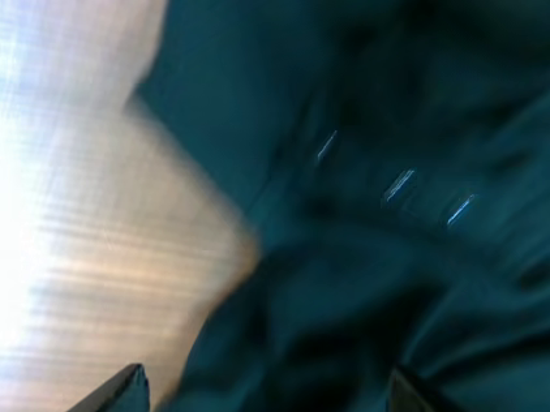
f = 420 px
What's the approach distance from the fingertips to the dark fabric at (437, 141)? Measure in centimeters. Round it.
~12 centimeters

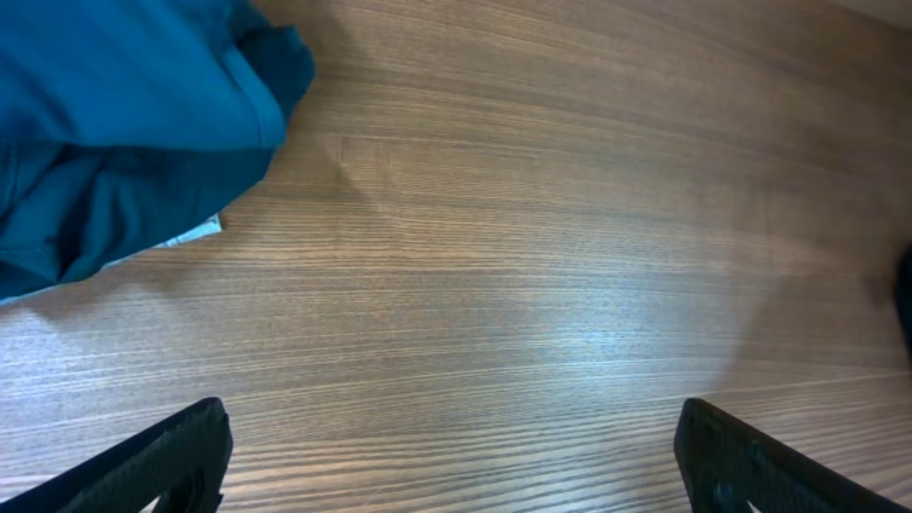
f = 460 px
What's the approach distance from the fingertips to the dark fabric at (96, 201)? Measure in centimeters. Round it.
~14 centimeters

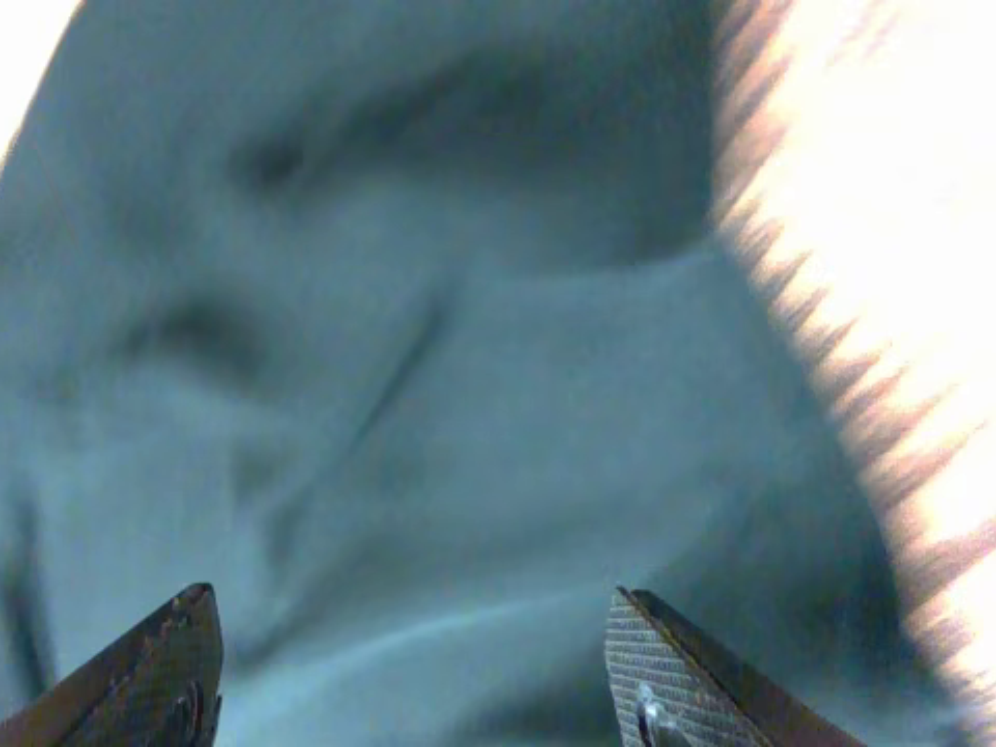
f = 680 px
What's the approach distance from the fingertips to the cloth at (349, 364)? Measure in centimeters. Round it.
~10 centimeters

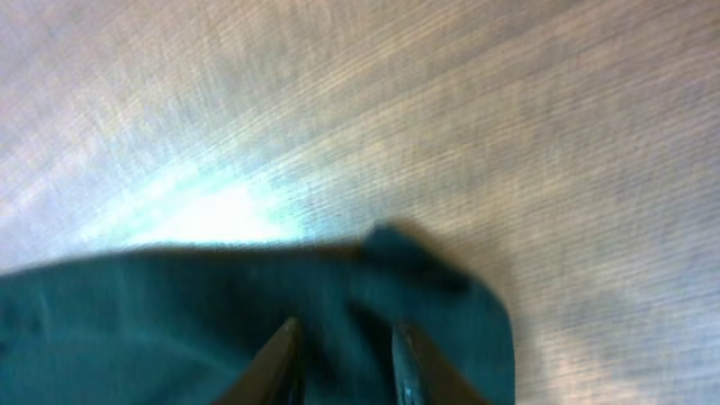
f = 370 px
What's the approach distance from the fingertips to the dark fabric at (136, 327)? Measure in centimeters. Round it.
~7 centimeters

